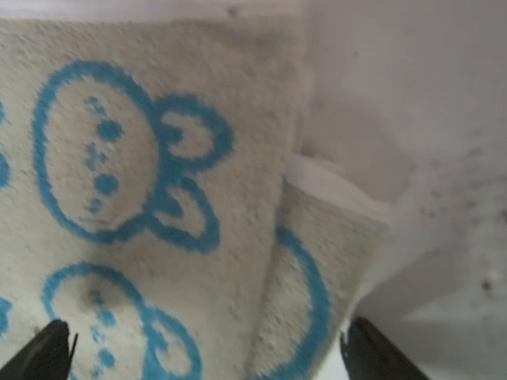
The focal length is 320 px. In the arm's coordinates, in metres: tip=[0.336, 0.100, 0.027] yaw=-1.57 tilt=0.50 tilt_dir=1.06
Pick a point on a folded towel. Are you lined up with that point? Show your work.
Folded towel: pixel (126, 170)
Where the gripper would land: (228, 305)
Gap right in the image ≈ -0.027 m
Gap up in the image ≈ 0.045 m
Image right, in the arm's axes = (cos(yaw), sin(yaw)) = (cos(-1.57), sin(-1.57)) = (0.001, -1.000)
Image up, in the arm's axes = (-sin(yaw), cos(yaw)) = (1.000, 0.001)
Move = gap right · image right + gap up · image up = -0.027 · (0.001, -1.000) + 0.045 · (1.000, 0.001) = (0.045, 0.027) m
Target = tip + move = (0.336, 0.100) + (0.045, 0.027) = (0.381, 0.127) m
Length of the move = √(0.045² + 0.027²) = 0.052 m
Lined up (within 0.02 m)? 0.052 ≥ 0.02, so no
